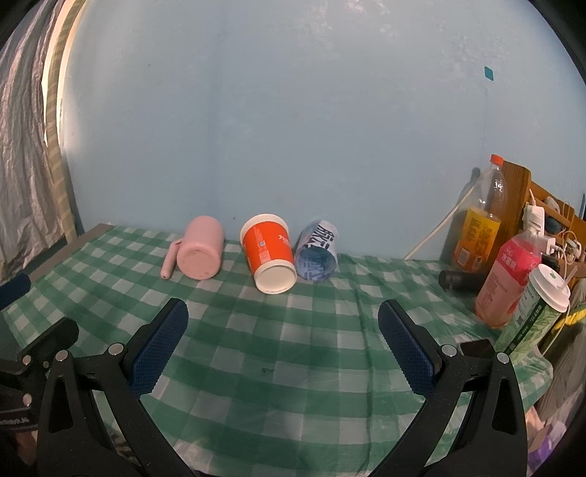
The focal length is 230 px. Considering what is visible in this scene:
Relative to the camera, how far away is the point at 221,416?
6.07 inches

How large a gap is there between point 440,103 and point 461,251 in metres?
0.309

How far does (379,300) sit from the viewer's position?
33.1 centimetres

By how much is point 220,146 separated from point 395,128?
33.2 centimetres

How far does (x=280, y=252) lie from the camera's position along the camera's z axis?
32.0 cm

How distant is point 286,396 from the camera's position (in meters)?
0.185

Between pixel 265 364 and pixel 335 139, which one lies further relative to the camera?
pixel 335 139

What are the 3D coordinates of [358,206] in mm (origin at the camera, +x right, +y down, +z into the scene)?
(128, -62, 424)

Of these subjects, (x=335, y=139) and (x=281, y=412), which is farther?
(x=335, y=139)

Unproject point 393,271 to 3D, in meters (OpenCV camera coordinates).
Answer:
(0.198, 0.064, 0.411)

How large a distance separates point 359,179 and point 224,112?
282 millimetres

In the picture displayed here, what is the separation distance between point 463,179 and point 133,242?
29.20 inches

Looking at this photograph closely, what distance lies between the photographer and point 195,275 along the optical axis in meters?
0.329

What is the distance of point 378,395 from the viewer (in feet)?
0.609

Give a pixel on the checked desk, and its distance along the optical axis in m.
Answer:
(293, 348), 0.243 m

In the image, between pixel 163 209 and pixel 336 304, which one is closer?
pixel 336 304

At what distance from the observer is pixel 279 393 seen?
0.615ft

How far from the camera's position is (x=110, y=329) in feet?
0.684
